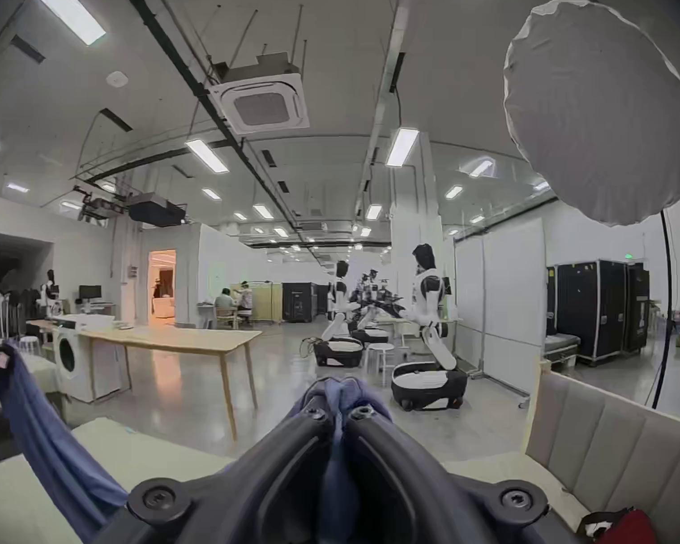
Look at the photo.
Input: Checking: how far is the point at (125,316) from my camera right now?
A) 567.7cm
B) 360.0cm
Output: A
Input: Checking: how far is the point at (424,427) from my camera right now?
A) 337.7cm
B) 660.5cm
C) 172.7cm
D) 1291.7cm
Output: C
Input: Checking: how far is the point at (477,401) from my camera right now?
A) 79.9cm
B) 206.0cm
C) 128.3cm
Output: B
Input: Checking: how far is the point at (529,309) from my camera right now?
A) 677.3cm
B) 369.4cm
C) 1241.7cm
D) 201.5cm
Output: D
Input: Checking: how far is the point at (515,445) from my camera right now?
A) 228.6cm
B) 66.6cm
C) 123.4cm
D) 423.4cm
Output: C
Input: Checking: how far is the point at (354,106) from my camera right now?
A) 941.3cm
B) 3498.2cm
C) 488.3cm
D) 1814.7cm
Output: C
